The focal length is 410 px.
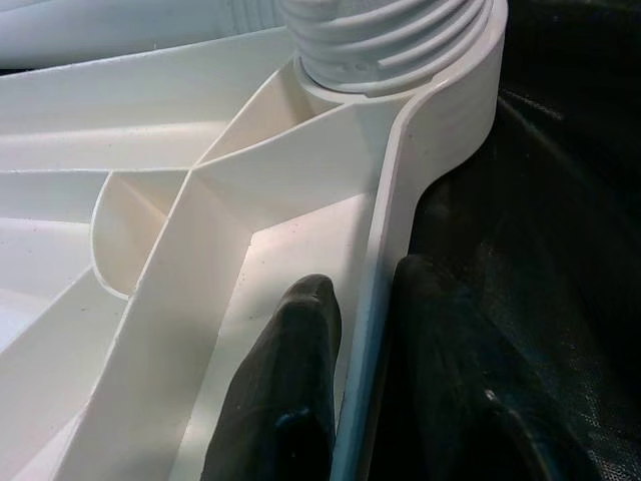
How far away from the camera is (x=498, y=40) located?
0.106m

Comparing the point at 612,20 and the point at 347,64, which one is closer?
the point at 347,64

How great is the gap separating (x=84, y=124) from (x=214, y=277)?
151 mm

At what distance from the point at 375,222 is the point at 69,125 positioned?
0.220 m

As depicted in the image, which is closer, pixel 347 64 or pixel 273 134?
pixel 347 64

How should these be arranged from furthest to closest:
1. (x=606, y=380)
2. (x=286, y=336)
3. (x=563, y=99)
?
(x=563, y=99) → (x=606, y=380) → (x=286, y=336)

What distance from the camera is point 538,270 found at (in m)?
0.110

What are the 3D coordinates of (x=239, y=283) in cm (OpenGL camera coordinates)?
(-2.9, -1.5, -14.3)

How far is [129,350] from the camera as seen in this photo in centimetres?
10.6

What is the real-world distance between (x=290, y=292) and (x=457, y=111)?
0.224 ft

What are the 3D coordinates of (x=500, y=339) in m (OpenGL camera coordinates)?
(0.029, -0.016, -0.066)

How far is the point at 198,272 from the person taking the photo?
13.1cm

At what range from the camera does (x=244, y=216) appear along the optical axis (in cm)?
14.7

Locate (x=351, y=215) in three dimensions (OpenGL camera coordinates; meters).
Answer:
(0.009, 0.008, -0.135)

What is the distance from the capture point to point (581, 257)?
0.108 meters

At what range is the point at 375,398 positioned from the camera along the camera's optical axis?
0.084 metres

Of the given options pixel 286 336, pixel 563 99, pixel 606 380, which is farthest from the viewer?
pixel 563 99

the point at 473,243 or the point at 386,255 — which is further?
the point at 473,243

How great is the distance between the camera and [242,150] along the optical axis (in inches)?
4.97

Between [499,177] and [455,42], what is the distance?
0.150 feet

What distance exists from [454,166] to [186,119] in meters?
0.131

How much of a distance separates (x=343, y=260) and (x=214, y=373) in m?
0.053

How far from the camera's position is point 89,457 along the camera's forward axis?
92mm
